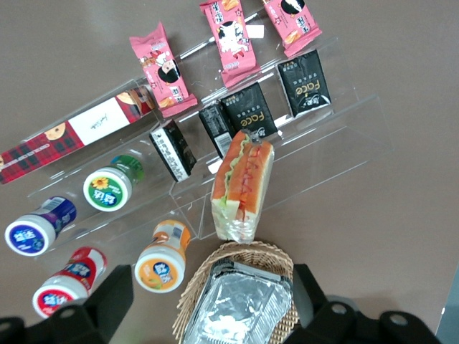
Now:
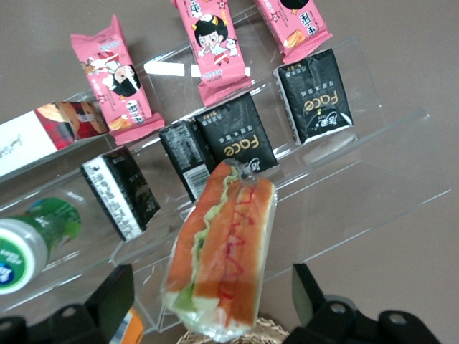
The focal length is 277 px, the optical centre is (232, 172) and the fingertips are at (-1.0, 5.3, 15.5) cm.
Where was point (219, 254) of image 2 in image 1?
[239, 182]
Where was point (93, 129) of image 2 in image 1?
[148, 106]
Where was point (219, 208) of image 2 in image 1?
[238, 159]
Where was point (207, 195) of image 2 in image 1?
[231, 152]
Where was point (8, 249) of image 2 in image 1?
[113, 184]
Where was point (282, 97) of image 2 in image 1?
[281, 84]
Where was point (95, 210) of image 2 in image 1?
[152, 163]
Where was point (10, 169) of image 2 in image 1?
[100, 136]
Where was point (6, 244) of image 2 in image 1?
[111, 181]
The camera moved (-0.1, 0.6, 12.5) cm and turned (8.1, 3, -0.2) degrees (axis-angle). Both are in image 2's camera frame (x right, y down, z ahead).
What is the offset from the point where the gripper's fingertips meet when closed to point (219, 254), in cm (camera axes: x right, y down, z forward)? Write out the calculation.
Match in image 1: (239, 182)
Lens distortion: small
Without the rotation = (239, 182) rotated by (-8.1, -3, 0.2) degrees = (224, 222)
Shift in y = 222 - 254 = -32 px
Pixels from centre = 222 - 172 = 50 px
Depth = (focal length * move down - pixels from centre * move ahead) / shift = (277 * 0.6 - 50 * 12.5) / (-32) = (166.2 - 625) / (-32) = -458.8 / (-32) = 14.3 cm
Right of the camera = (x - centre x) * depth / focal length = (219 - 232) * 14.3 / 277 = -0.7 cm
Down from the camera = (y - centre y) * depth / focal length = (254 - 172) * 14.3 / 277 = 4.2 cm
From the fingertips = (right, down, depth) - fingertips = (-0.7, 4.2, 14.3) - (-1.0, 5.3, 15.5) = (0.3, -1.1, -1.2) cm
Is that point where the fingertips would close? maybe
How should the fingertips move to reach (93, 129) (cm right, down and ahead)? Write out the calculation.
Match in image 1: (148, 106)
Lens distortion: small
Without the rotation = (148, 106) rotated by (-8.1, -3, 0.2) degrees = (134, 145)
Shift in x = 134 - 93 = 41 px
Pixels from centre = 134 - 232 = -98 px
Depth = (focal length * move right - pixels from centre * move ahead) / shift = (277 * (-0.1) - (-98) * 12.5) / 41 = (-27.7 - (-1225)) / 41 = 1197.3 / 41 = 29.2 cm
Right of the camera: about -14.8 cm
Down from the camera: about -4.6 cm
From the fingertips = (right, down, depth) - fingertips = (-14.8, -4.6, 29.2) - (-1.0, 5.3, 15.5) = (-13.8, -9.9, 13.7) cm
Is that point where the fingertips would close? no
